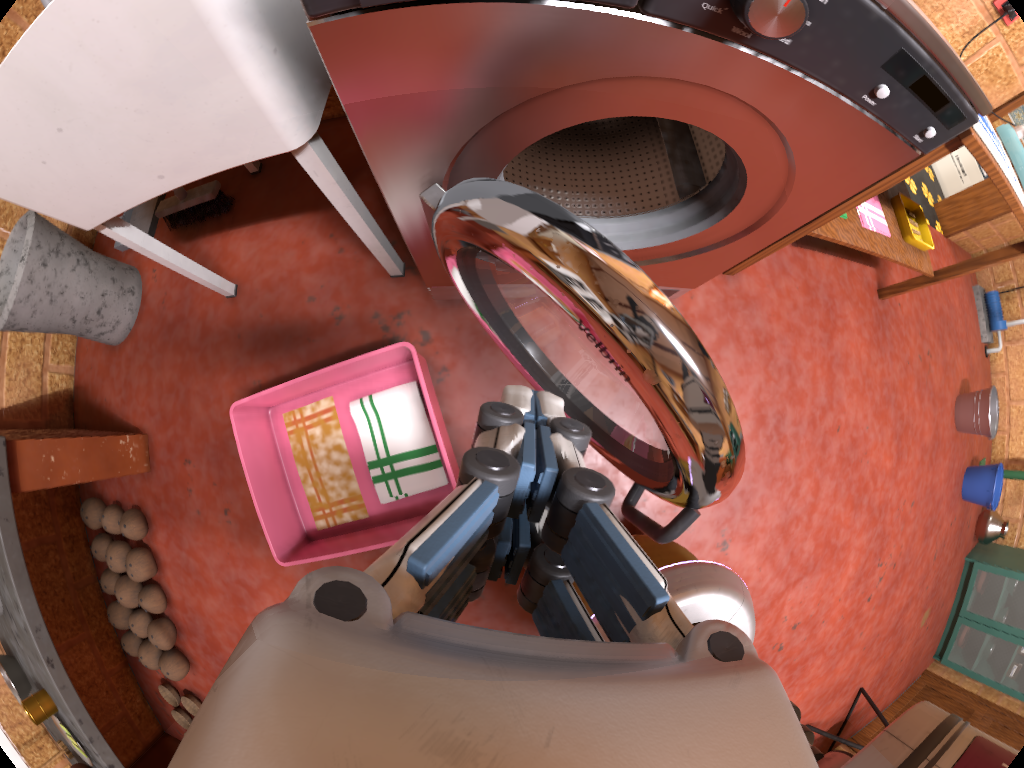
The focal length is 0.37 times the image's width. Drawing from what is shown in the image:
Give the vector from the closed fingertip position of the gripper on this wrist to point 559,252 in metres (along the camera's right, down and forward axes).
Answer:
(0.025, -0.107, 0.067)

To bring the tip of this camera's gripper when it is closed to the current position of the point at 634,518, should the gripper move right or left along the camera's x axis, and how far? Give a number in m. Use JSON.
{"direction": "right", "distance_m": 0.146}

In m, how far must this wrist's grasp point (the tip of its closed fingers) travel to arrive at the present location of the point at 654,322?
0.11

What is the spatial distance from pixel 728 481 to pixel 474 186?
303 millimetres

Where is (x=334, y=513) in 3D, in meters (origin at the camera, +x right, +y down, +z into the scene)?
(-0.428, 0.312, 0.807)

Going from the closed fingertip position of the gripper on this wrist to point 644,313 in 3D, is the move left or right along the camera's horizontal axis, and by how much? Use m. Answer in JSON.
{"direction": "right", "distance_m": 0.071}

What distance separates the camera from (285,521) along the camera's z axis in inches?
28.89

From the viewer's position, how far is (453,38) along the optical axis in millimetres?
181

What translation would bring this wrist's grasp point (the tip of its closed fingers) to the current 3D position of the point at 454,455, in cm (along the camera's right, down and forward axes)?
(-13.3, 13.2, 68.8)

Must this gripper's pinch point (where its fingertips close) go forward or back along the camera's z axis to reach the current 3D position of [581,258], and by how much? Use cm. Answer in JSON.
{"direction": "forward", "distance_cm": 6.2}

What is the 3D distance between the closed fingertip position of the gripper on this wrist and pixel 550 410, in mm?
25

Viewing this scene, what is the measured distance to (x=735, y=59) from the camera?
0.573 ft

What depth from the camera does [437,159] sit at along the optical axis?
33.1 centimetres

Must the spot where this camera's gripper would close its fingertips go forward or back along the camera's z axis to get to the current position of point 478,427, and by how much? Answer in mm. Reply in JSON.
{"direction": "back", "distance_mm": 23}

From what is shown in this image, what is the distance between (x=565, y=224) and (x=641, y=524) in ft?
1.13

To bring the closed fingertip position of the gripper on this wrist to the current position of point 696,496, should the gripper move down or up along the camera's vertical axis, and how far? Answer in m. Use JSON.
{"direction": "down", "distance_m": 0.068}

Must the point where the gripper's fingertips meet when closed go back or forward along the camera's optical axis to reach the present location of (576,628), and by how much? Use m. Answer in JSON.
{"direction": "back", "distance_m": 0.067}

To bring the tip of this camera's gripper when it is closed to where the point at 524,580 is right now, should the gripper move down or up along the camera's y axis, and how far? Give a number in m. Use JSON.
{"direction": "down", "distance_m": 0.030}

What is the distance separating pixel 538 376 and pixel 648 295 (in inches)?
15.37

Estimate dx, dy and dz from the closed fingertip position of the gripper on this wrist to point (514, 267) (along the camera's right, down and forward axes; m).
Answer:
(-0.001, -0.109, 0.104)
